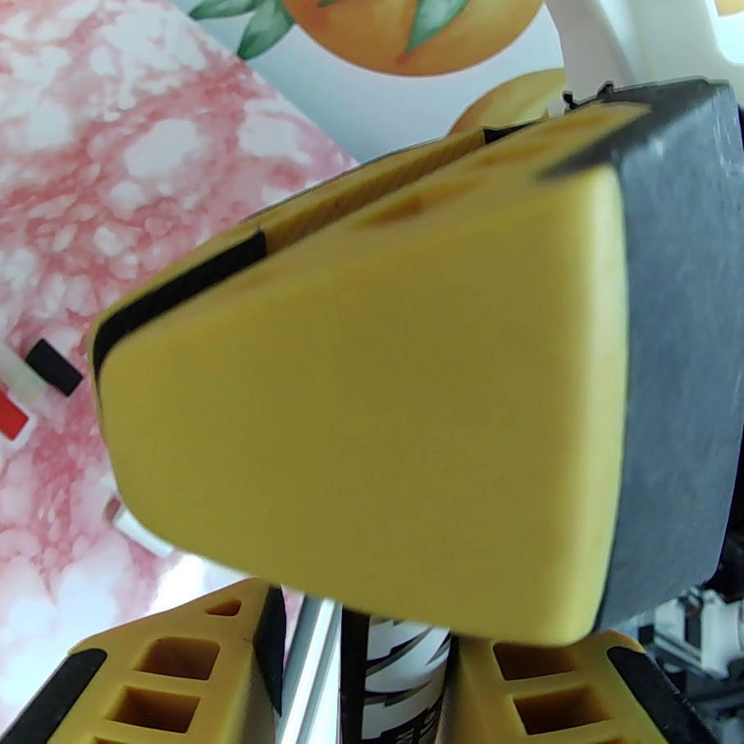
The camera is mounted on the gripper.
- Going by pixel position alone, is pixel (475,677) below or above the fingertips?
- Below.
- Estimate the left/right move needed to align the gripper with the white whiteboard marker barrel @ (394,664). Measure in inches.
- Right: 0.4 inches.
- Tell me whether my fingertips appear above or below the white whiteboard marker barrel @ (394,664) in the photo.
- Above.
